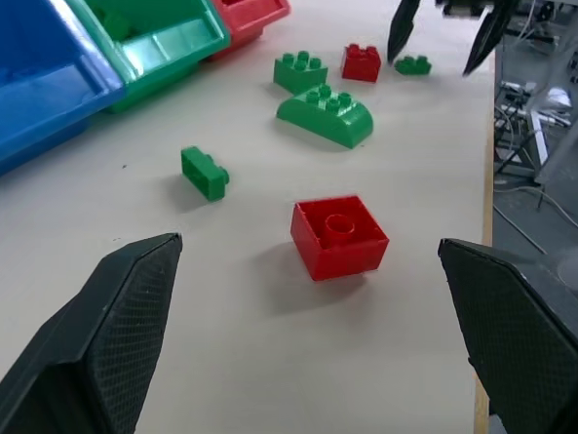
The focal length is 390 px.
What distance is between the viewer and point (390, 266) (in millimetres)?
179

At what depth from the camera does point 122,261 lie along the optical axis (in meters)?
0.074

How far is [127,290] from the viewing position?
67 mm

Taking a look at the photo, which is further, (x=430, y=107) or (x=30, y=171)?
(x=430, y=107)

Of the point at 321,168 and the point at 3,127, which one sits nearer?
the point at 3,127

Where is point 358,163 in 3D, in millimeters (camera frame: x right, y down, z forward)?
(43, -34, 243)

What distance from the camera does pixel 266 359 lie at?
0.454 ft

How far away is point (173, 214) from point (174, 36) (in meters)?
0.146

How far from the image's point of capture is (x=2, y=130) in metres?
0.169

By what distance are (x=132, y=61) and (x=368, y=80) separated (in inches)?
7.95

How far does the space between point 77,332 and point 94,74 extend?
0.628 ft

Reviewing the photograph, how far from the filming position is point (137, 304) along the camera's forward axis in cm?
7.1

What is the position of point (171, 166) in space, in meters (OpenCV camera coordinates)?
(-0.068, -0.029, 0.221)

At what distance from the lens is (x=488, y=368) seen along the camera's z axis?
7.8 cm

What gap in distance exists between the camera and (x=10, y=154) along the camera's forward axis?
0.564 ft

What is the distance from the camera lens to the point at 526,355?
0.220ft

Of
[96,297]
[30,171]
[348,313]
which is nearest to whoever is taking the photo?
[96,297]

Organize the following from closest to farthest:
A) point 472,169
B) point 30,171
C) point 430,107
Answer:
point 30,171
point 472,169
point 430,107

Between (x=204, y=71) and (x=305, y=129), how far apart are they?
0.118 metres

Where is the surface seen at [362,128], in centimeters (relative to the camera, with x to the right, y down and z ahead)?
(4.9, -6.0, 25.9)

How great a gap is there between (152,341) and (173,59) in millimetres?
228

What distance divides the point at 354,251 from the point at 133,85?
0.166 meters

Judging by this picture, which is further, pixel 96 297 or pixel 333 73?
pixel 333 73
